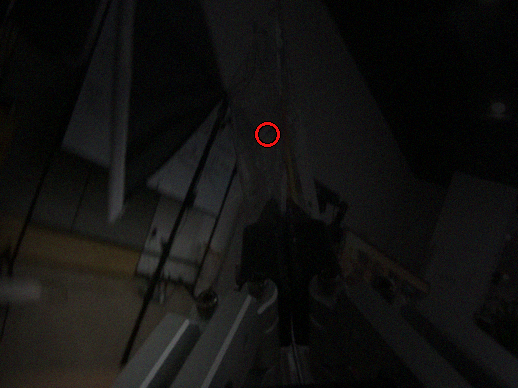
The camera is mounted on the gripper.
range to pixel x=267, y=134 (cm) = 16.4
